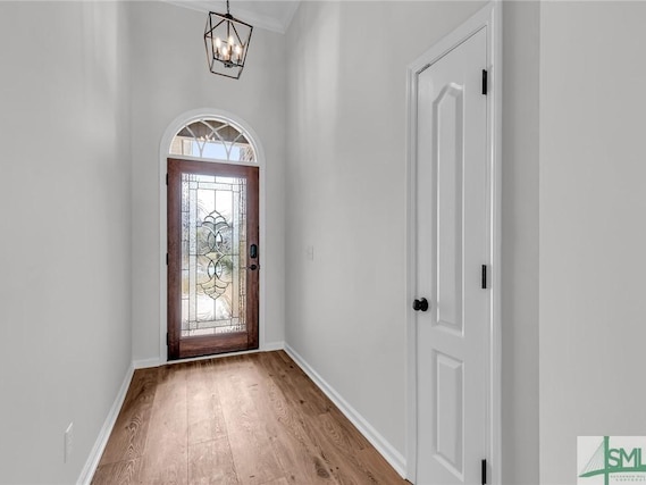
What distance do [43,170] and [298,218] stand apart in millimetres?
2343

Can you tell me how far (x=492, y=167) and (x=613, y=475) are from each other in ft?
3.48

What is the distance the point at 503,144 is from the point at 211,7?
3591 millimetres

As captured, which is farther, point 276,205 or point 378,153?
point 276,205

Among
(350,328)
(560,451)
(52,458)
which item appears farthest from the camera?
(350,328)

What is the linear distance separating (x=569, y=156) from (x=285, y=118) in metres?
3.28

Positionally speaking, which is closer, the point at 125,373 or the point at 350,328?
the point at 350,328

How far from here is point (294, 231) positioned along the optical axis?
11.9 ft

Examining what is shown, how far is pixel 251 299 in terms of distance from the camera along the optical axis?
12.5 ft

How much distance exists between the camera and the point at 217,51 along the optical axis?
2.41 meters

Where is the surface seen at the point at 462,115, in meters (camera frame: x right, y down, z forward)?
(0.60, -0.55, 1.46)

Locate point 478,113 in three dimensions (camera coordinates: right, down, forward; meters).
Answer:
(0.63, -0.52, 1.36)

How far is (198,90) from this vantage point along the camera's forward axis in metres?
3.57

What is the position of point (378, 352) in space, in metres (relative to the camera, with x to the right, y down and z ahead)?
(0.34, 0.68, 2.09)

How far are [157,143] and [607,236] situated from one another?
11.9 feet

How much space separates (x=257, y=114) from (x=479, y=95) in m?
2.92

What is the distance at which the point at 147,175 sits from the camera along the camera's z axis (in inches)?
134

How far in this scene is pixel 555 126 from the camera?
109 cm

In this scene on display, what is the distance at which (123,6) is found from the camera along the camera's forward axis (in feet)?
9.45

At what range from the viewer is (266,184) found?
3834mm

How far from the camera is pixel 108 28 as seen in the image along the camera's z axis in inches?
90.8

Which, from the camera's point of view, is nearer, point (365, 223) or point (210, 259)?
point (365, 223)

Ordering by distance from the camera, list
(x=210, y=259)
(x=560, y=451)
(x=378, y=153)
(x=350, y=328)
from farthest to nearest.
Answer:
(x=210, y=259), (x=350, y=328), (x=378, y=153), (x=560, y=451)
